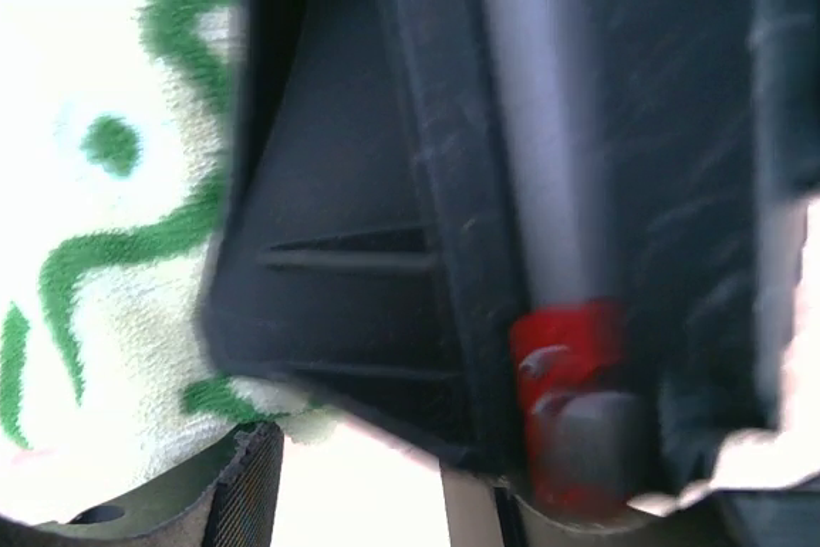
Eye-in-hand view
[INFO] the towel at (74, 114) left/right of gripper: left
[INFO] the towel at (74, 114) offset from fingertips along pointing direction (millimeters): 18
